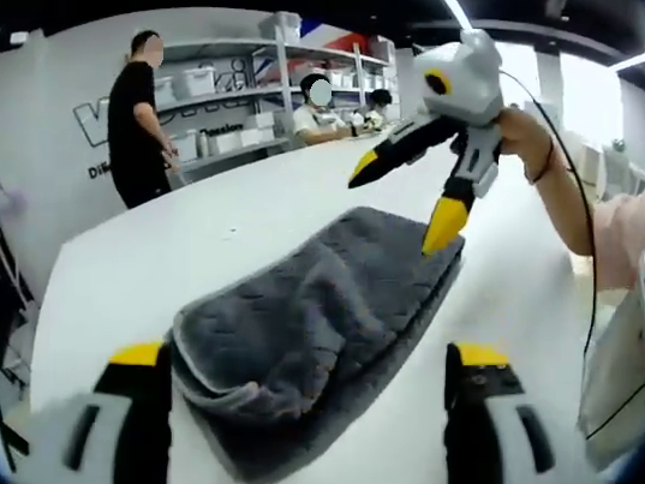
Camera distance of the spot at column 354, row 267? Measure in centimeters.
28.4 centimeters.
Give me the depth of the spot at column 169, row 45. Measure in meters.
1.274 meters.
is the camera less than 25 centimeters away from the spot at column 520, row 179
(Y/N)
N.
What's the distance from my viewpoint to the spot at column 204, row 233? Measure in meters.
0.482 meters.
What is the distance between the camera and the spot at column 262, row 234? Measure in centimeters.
45.0 centimeters.
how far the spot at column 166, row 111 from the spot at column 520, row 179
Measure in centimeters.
279.8 centimeters.
